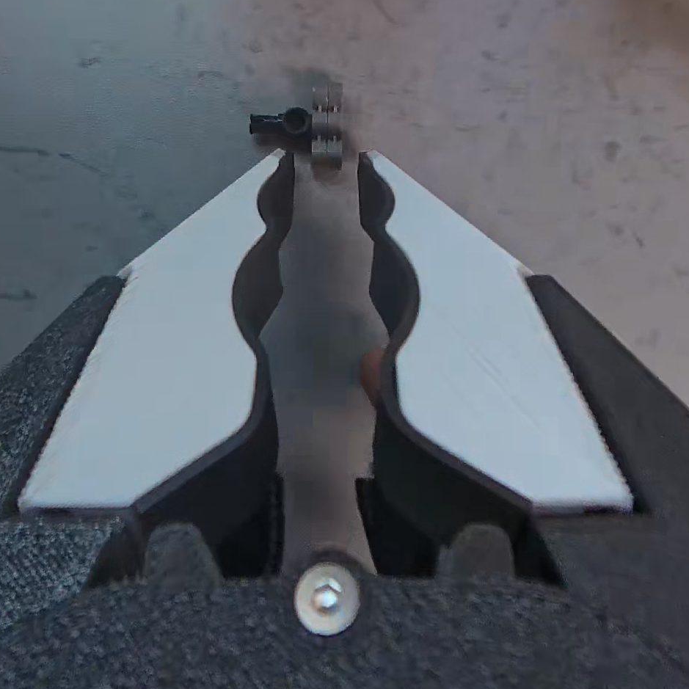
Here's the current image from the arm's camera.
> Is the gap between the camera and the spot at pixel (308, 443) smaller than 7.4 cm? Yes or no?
no
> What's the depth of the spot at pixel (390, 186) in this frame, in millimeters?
I'd say 114 mm.
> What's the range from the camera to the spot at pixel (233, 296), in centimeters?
The depth is 9.1 cm.
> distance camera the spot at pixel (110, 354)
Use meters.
Roughly 0.082 m from the viewpoint.
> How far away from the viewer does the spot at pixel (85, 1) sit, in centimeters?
It's roughly 14.2 cm from the lens.
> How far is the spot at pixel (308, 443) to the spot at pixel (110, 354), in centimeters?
Best guess: 8.2 cm.
